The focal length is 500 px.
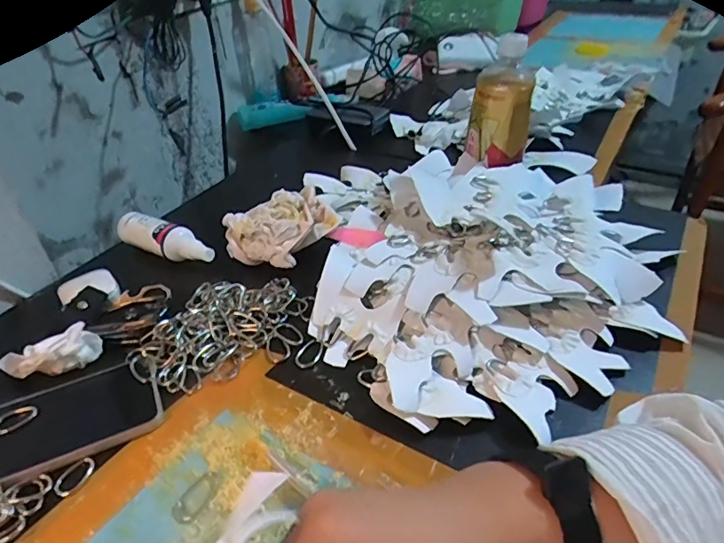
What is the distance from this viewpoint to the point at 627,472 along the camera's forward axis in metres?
0.258

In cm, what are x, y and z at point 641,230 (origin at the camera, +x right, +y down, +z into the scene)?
(29.1, -4.3, 51.5)

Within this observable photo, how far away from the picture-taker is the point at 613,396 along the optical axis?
38.3cm

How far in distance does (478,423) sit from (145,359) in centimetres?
28.5

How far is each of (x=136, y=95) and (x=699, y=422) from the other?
73.0 centimetres

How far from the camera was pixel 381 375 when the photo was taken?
0.406 meters

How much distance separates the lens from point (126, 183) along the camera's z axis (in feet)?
2.382

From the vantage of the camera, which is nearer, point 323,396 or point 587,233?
point 323,396

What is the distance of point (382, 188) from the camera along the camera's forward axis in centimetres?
64.7

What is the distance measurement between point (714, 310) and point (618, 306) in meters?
0.984

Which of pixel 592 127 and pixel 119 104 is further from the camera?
pixel 592 127

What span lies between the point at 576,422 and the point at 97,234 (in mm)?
656

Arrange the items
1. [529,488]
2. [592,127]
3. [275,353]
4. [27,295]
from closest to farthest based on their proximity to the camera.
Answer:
1. [529,488]
2. [275,353]
3. [27,295]
4. [592,127]

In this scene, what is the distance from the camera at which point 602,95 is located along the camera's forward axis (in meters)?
0.786

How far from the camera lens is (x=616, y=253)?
0.456 m

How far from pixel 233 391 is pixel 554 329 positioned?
276 millimetres

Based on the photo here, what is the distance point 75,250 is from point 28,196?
99 millimetres

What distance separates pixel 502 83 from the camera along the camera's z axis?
551mm

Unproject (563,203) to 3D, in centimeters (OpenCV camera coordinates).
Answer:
(21.5, -7.2, 52.7)

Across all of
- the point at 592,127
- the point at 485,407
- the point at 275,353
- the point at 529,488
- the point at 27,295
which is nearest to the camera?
the point at 529,488

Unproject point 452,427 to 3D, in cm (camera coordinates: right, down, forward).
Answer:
(6.8, 11.6, 36.9)

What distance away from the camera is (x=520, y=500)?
239 mm
